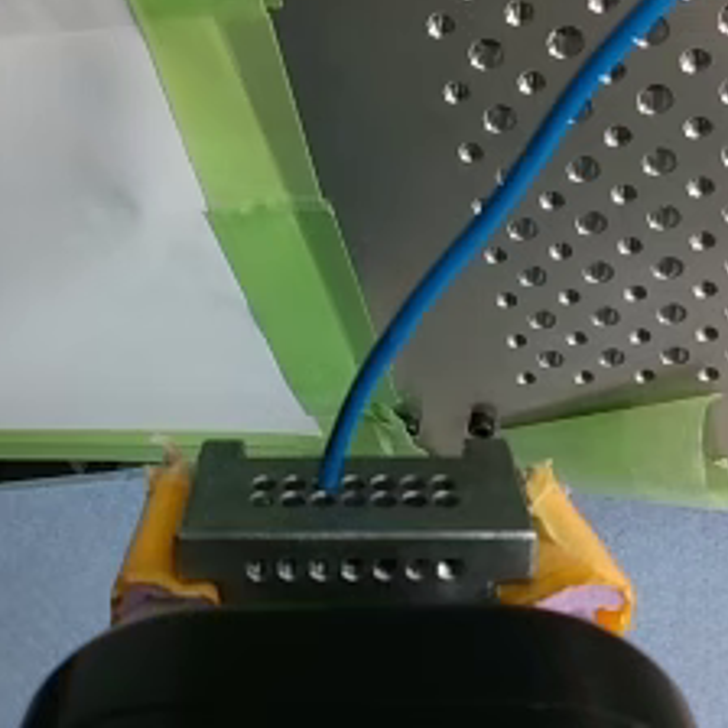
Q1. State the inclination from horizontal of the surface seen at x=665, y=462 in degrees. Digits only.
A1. 17

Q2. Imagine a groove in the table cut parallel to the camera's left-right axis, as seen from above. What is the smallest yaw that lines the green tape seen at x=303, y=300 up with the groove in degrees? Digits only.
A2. 74

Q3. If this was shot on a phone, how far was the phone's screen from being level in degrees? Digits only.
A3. 52

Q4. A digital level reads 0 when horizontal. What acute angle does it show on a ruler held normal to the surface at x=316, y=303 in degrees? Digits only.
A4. 90

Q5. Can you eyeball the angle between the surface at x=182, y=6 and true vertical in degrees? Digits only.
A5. 89

